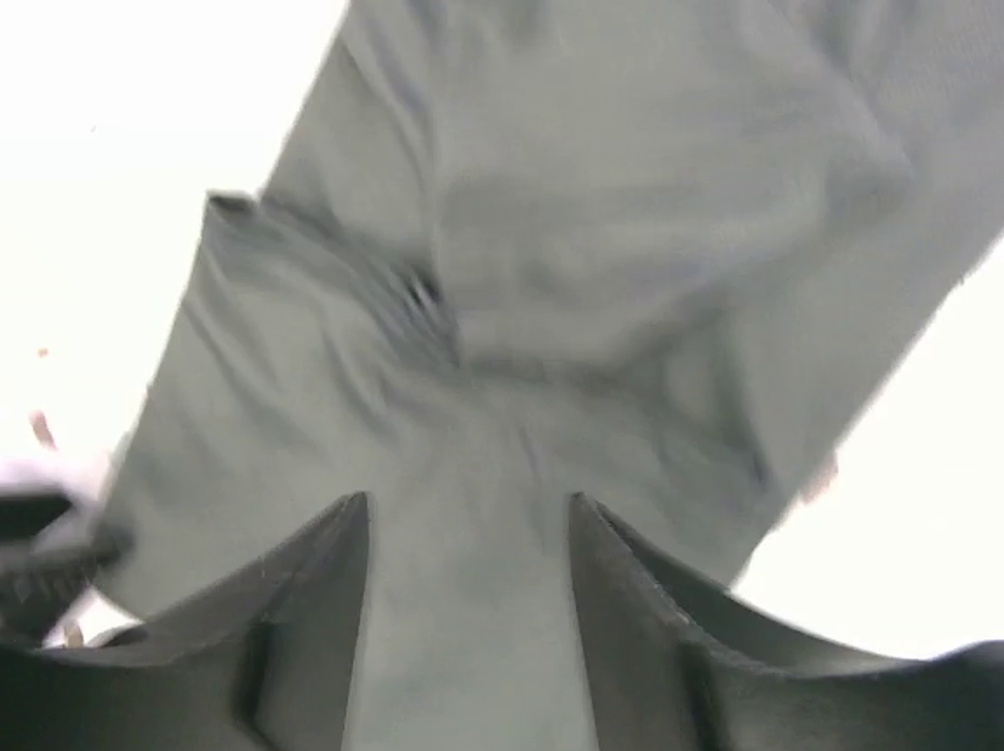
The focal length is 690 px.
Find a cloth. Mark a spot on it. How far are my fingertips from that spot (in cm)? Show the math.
Where the fingertips would meet: at (466, 510), depth ≈ 14.9 cm
Cloth: at (616, 251), depth ≈ 22.8 cm
Forward = object depth − fingertip depth = 22.8 − 14.9 = 7.9 cm
Right of the fingertips ≈ 4.9 cm
Down from the fingertips ≈ -7.7 cm
Total distance = √(forward² + right² + down²) = √(7.9² + 4.9² + (-7.7)²) = 12.1 cm
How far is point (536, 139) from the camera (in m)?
0.227
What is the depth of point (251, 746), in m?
0.069
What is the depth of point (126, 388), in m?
0.294
